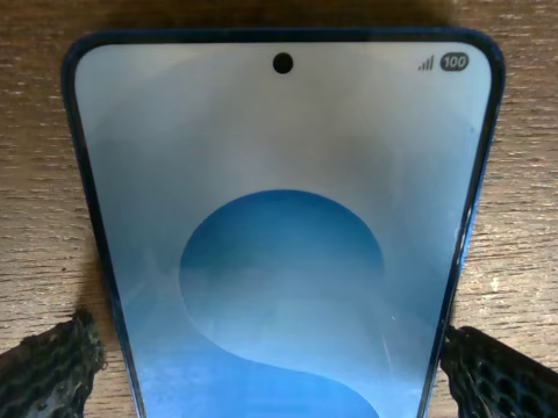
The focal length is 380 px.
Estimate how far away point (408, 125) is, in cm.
7.0
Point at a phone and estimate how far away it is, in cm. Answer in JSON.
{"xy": [283, 145], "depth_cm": 7.1}
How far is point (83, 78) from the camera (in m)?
0.066
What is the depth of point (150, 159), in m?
0.072
